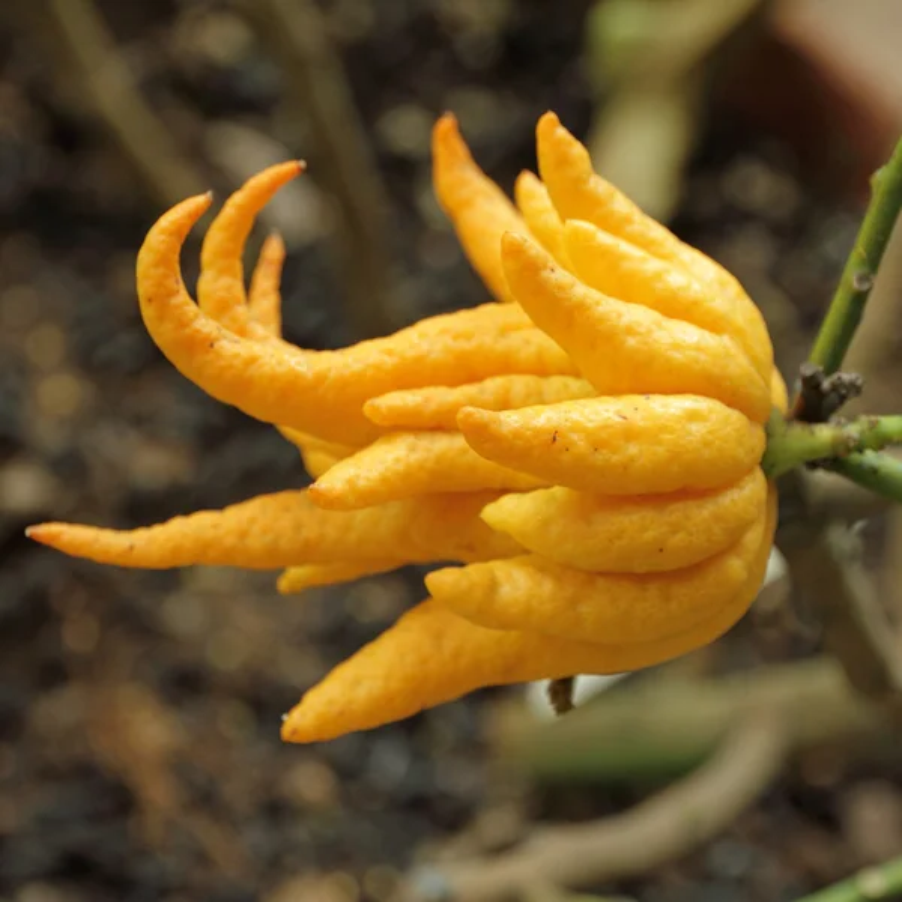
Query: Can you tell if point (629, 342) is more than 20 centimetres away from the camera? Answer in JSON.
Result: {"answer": true}
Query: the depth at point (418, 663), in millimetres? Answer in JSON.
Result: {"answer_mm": 350}
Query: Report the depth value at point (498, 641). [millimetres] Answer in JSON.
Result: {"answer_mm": 353}
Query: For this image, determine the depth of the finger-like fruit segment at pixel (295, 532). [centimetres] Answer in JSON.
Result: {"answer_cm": 35.4}
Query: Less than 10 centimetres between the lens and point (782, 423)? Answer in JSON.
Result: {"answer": false}
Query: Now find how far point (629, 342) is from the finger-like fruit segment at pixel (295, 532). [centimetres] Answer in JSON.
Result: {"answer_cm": 7.8}
